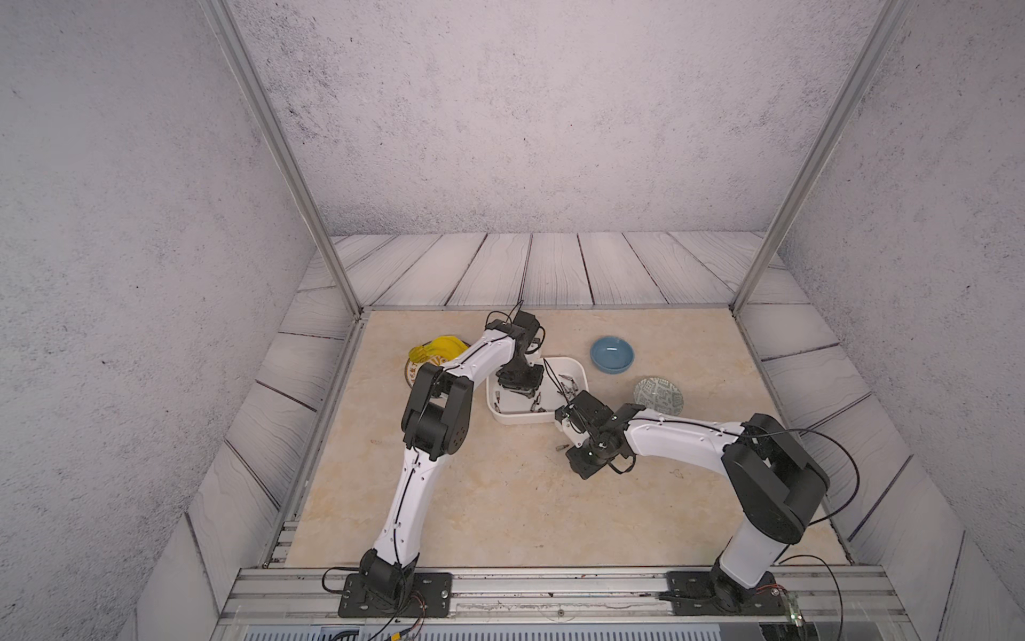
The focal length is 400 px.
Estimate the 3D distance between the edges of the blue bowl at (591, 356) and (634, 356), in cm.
11.5
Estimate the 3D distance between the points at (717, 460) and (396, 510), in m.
0.481
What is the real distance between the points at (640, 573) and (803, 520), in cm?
41.5
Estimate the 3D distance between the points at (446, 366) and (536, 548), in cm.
42.8
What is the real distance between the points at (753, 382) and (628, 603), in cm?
64.1
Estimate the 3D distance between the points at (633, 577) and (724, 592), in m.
0.179
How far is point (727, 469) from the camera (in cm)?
47.6
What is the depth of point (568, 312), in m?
1.232
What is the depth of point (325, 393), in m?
1.091
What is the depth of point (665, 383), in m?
0.993
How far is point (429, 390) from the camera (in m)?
0.627
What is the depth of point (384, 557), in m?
0.647
